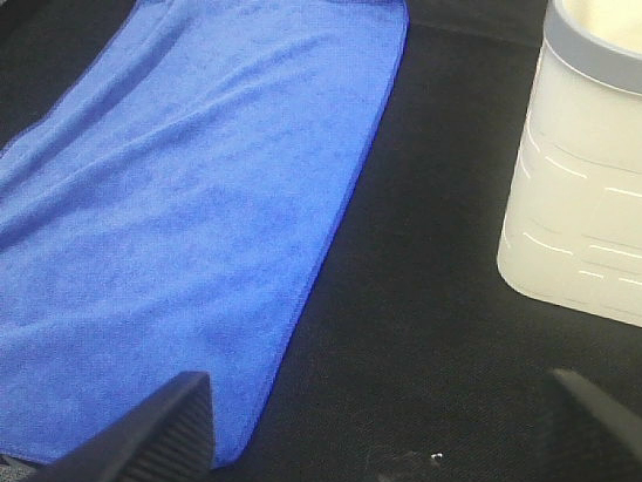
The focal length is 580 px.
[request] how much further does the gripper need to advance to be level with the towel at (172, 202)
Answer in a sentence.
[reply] The axial distance from the jaws to the towel at (172, 202) is 35.9 cm.
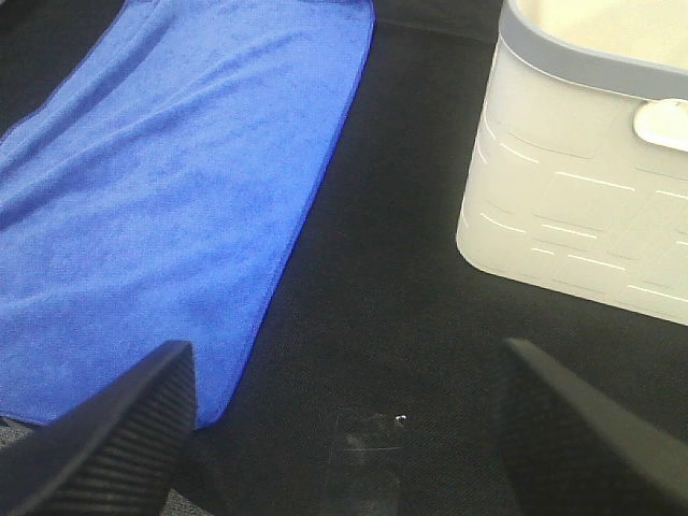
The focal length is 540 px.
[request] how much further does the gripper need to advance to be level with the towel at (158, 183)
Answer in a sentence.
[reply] The axial distance from the jaws to the towel at (158, 183) is 36.0 cm.
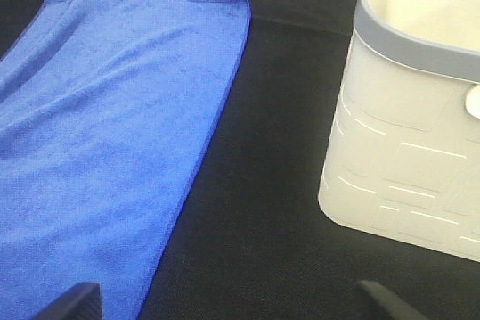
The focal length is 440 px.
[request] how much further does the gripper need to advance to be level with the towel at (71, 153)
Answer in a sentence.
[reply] The axial distance from the jaws to the towel at (71, 153) is 35.9 cm.
